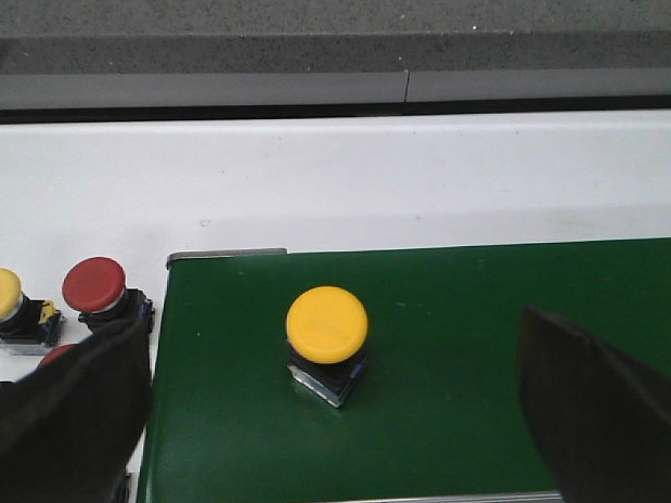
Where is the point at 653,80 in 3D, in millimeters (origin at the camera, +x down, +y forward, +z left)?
(-156, 484, -290)

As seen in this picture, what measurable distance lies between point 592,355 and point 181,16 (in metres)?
0.437

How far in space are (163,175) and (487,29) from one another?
0.981ft

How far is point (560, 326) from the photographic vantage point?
0.090 metres

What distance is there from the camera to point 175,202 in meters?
0.455

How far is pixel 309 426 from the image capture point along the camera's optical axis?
0.295 meters

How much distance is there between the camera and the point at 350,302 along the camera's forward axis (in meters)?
0.263

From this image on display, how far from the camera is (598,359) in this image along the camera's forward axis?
80 mm

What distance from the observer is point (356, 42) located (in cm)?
42.7

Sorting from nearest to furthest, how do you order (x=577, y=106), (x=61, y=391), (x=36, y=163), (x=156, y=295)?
(x=61, y=391) < (x=156, y=295) < (x=36, y=163) < (x=577, y=106)

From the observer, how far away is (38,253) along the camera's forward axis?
1.405 feet

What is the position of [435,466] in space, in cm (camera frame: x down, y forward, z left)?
(11.2, 28.4, -5.2)

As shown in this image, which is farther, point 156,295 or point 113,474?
point 156,295

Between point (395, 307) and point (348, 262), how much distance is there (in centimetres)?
4.2

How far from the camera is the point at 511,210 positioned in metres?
0.449

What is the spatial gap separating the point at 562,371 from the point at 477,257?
26.6 cm

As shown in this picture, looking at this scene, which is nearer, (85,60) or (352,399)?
(352,399)

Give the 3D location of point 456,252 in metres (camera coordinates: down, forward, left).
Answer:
(0.000, 0.349, -0.080)

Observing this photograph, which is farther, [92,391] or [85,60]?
[85,60]

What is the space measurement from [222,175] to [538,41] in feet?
0.941

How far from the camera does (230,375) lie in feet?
1.016

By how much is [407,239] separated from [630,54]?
0.246 metres

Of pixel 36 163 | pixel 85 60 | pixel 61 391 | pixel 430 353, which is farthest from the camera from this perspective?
pixel 36 163
